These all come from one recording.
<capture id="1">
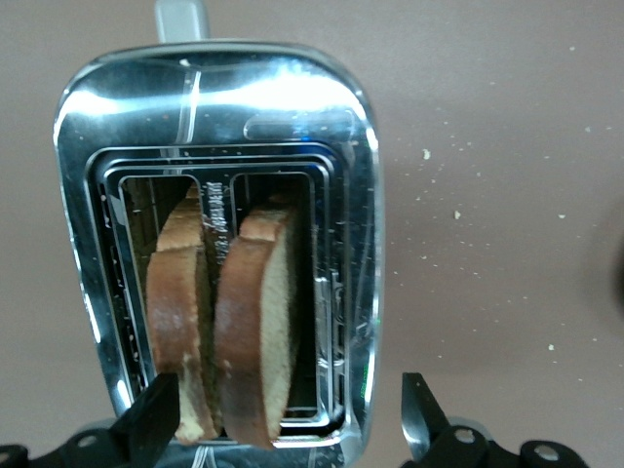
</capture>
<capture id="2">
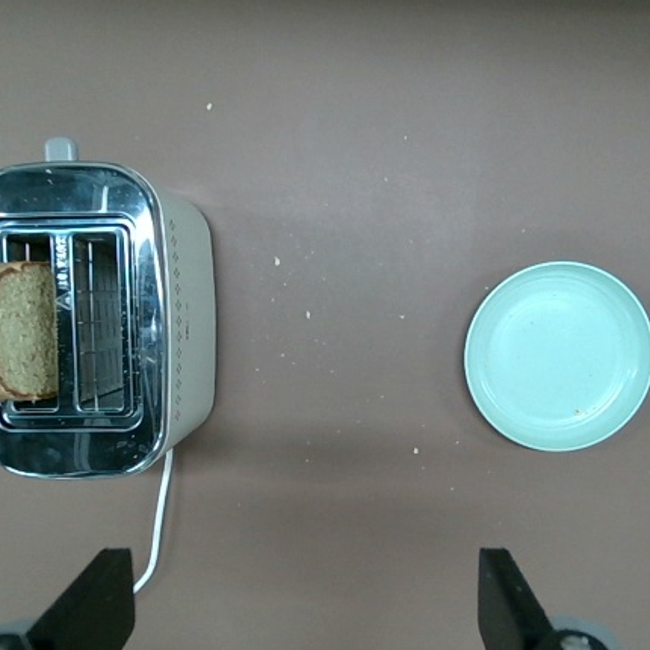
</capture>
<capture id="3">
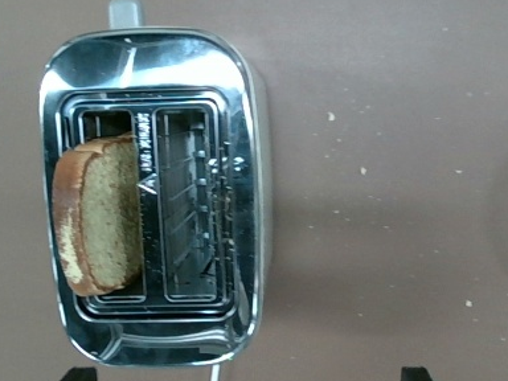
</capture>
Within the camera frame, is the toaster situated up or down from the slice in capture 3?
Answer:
Up.
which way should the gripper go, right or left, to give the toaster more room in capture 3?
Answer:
Right.
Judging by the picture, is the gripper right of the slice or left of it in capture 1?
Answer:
Right.
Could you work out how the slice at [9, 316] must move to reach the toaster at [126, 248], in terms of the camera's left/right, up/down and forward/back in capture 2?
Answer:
Right: 7.7cm, up: 5.3cm and forward: 2.3cm.
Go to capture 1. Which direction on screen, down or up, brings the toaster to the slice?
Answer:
Down.
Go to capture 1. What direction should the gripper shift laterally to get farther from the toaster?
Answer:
Right.
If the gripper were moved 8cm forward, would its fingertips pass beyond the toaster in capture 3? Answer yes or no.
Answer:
No.
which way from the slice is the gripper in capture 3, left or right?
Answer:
Right.
